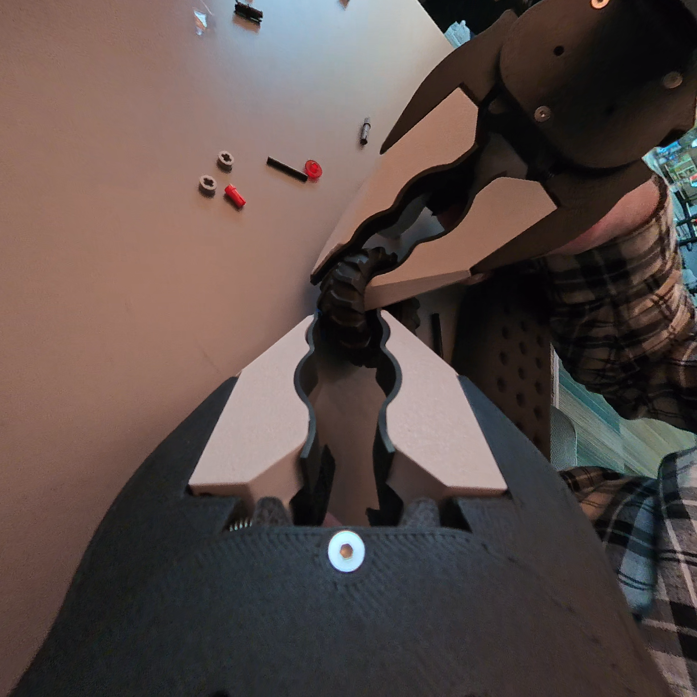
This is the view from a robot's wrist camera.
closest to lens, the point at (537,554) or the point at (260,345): The point at (537,554)
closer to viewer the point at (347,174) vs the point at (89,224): The point at (89,224)
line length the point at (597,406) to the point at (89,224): 2702mm
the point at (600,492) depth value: 277mm
